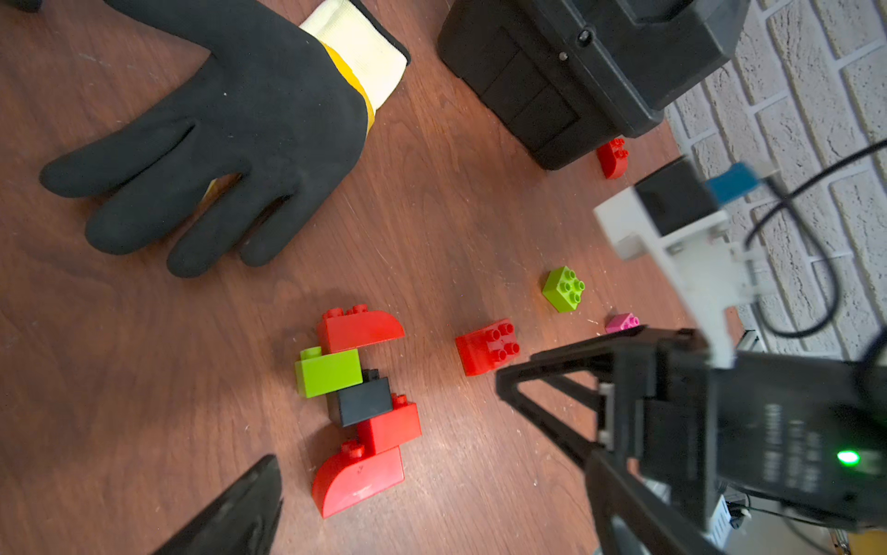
What move do the gripper fingers need, in their own frame, to reach the black work glove near [272, 114]? Reply in plain English. Answer: Roughly 10.9 cm to the left, 9.0 cm up and 16.9 cm forward.
Would lining up on the lime green brick near [325, 373] mean heading right? Answer yes or no. Answer: No.
how far do the fingers have to go forward to get to the lime green brick near [325, 373]
Reply in plain English. Answer: Roughly 7.1 cm ahead of the tips.
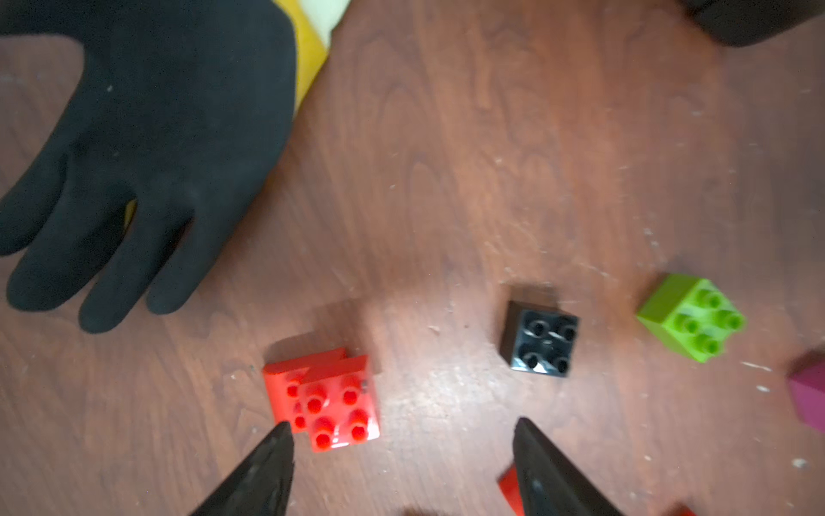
What move do the gripper fingers need, in their own frame, to reach the black glove near [170, 133]? Reply in plain English. Answer: Roughly 11.7 cm to the left, 7.8 cm up and 9.3 cm forward.
Would lining up on the small black plastic brick near [539, 346] mean heading right? Answer yes or no. Answer: Yes.
how far do the fingers have to go forward to get to the lime green four-stud brick near [692, 317]
Reply in plain English. Answer: Roughly 6.1 cm ahead of the tips.
